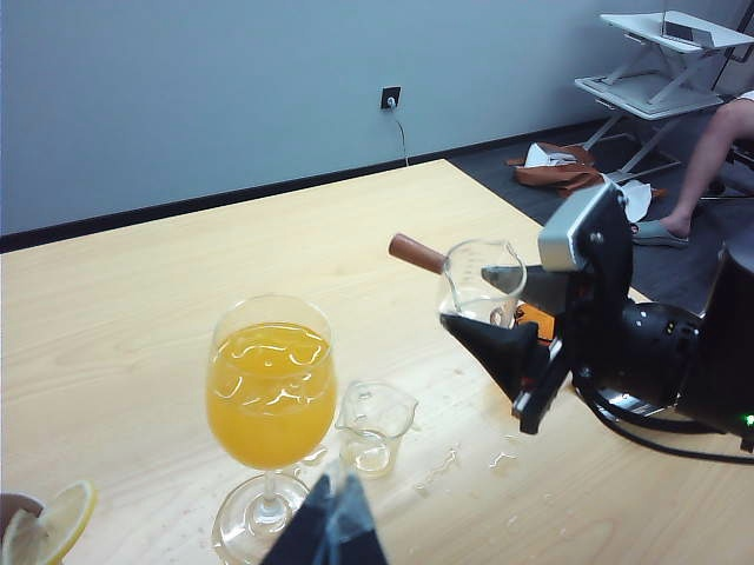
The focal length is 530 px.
tool tip to the brown wooden peg handle at (x=417, y=253) - 31.1 centimetres
